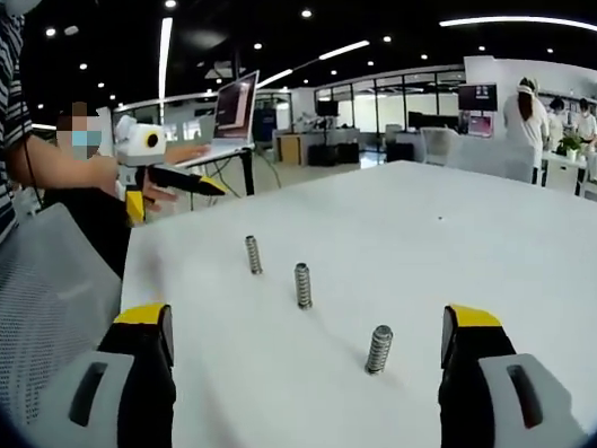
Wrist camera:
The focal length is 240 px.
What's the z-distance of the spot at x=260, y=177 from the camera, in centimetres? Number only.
425.5
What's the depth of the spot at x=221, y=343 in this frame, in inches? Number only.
8.7
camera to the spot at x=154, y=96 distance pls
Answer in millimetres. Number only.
4372
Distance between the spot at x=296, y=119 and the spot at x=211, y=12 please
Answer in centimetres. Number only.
334.6
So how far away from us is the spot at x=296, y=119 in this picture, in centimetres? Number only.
535.9
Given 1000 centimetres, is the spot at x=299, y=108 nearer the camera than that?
Yes
